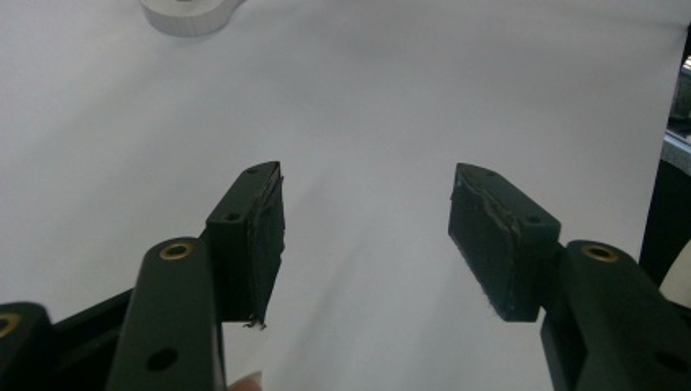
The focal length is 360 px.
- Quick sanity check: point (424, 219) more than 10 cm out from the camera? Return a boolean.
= true
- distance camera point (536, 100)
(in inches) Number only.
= 10.0
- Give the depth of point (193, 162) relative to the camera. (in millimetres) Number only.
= 198
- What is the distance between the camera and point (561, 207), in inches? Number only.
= 8.5
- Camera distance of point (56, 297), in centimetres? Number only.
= 15.9
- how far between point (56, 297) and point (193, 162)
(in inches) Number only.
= 3.5
